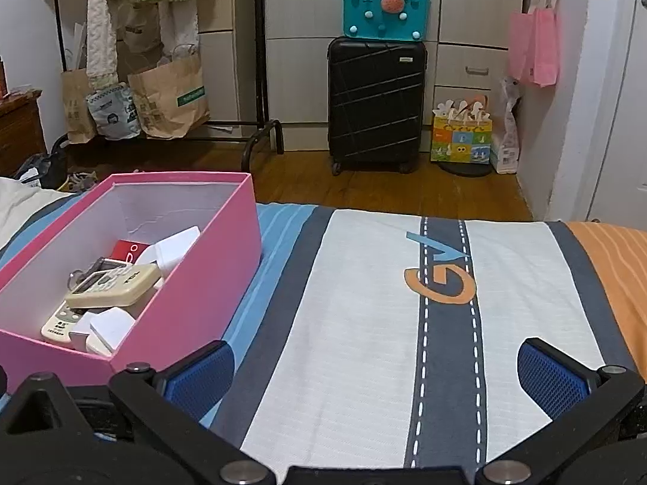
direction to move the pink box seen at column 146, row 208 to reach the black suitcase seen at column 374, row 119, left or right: right
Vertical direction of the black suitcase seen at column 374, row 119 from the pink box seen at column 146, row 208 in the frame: up
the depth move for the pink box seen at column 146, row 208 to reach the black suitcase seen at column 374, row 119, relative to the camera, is farther
